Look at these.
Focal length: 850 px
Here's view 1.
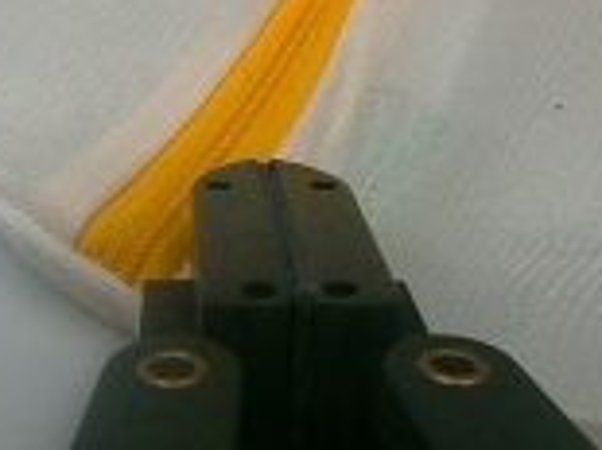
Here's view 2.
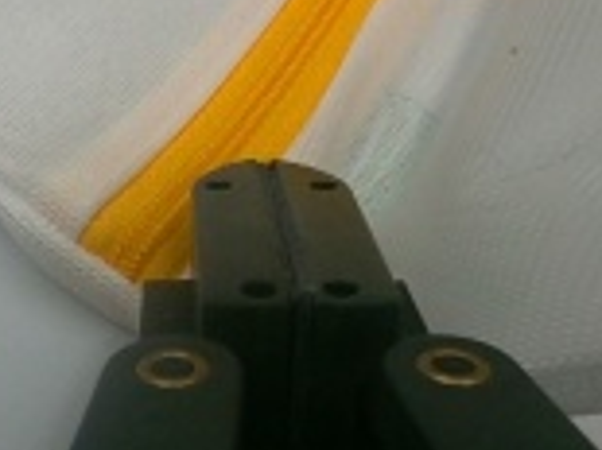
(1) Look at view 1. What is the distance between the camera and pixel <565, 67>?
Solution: Pixel <565, 67> sits 13.1 cm from the camera.
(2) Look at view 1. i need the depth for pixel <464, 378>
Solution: Looking through the camera, pixel <464, 378> is about 7.3 cm away.
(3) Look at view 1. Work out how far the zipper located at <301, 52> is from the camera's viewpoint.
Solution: The image puts the zipper located at <301, 52> at a depth of 12.7 cm.
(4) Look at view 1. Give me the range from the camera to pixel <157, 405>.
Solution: The depth of pixel <157, 405> is 6.7 cm.
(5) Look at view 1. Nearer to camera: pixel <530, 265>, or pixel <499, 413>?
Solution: Looking at pixel <530, 265> and pixel <499, 413>, the camera sits closer to pixel <499, 413>.
